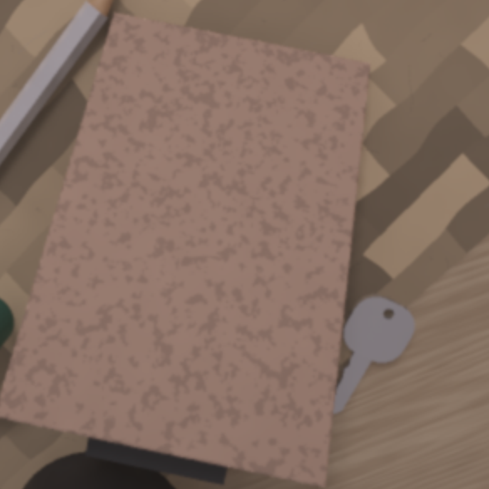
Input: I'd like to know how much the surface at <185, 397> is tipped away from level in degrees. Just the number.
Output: 34
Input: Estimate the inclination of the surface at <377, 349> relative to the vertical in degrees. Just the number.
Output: 90
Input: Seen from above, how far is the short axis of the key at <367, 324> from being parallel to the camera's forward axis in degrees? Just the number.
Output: 63
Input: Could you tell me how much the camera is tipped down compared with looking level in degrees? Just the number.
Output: 74
